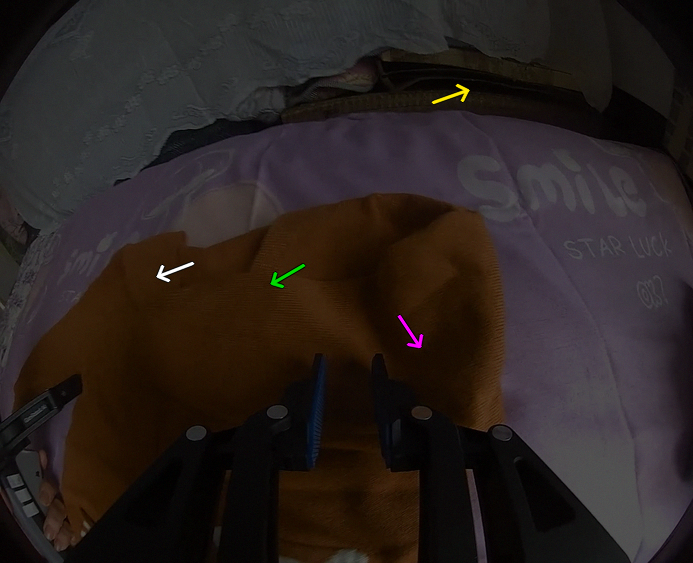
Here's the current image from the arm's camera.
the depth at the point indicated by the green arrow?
16.0 centimeters
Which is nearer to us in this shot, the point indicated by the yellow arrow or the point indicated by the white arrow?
The point indicated by the white arrow
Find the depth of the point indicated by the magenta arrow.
12.2 centimeters
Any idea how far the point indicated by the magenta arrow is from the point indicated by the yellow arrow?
48.3 centimeters
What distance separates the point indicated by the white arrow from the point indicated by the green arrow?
11.2 centimeters
